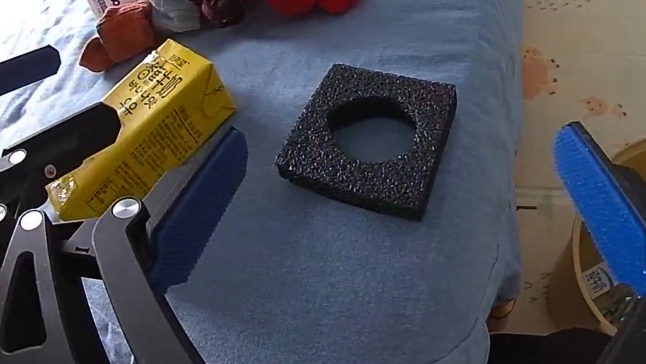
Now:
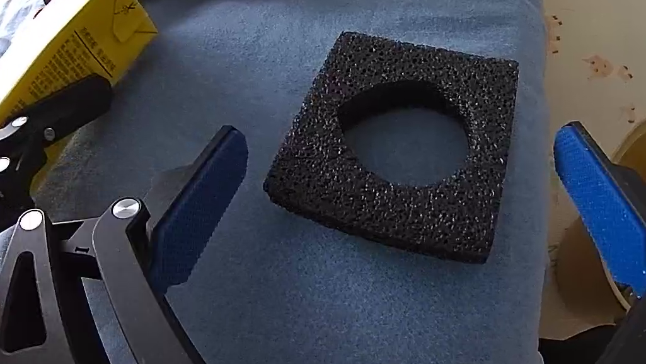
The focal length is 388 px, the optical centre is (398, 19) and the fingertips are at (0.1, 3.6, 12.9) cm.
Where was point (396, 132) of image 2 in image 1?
[370, 132]
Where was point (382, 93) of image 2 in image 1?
[359, 104]
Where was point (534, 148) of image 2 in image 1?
[472, 152]
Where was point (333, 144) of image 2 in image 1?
[322, 135]
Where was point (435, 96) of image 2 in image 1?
[396, 108]
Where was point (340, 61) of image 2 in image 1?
[331, 83]
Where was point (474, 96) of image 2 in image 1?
[420, 107]
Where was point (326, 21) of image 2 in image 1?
[325, 57]
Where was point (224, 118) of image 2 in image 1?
[244, 124]
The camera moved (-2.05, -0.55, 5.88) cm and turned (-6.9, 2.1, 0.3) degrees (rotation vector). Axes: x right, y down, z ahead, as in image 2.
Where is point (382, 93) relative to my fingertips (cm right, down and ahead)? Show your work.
In image 1: (359, 104)
Lens distortion: small
With the camera's turn undone = (359, 104) rotated by (6.9, -2.1, -0.3) degrees = (346, 57)
Shift in x = 346 - 382 = -36 px
Pixels from centre = 346 - 398 = -52 px
Depth = (focal length × move right - pixels from centre × move ahead) / shift = (388 × (-2.05) - (-52) × 5.88) / (-36) = (-795.4 - (-305.76)) / (-36) = -489.64 / (-36) = 13.6 cm
Right of the camera = (x - centre x) × depth / focal length = (382 - 398) × 13.6 / 388 = -0.6 cm
Down from the camera = (y - centre y) × depth / focal length = (93 - 19) × 13.6 / 388 = 2.6 cm
From the fingertips = (right, down, depth) - fingertips = (-0.6, 2.6, 13.6) - (0.1, 3.6, 12.9) = (-0.7, -1.0, 0.7) cm
Between the fingers? maybe
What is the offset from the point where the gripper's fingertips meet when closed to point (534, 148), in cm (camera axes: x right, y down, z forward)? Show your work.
In image 1: (472, 152)
Lens distortion: too large to triangulate
Estimated depth ≈ 13.0 cm
Right of the camera ≈ 5.0 cm
Down from the camera ≈ 4.7 cm
From the fingertips = (right, down, depth) - fingertips = (5.0, 4.7, 13.0) - (0.1, 3.6, 12.9) = (4.9, 1.1, 0.1) cm
Between the fingers? maybe
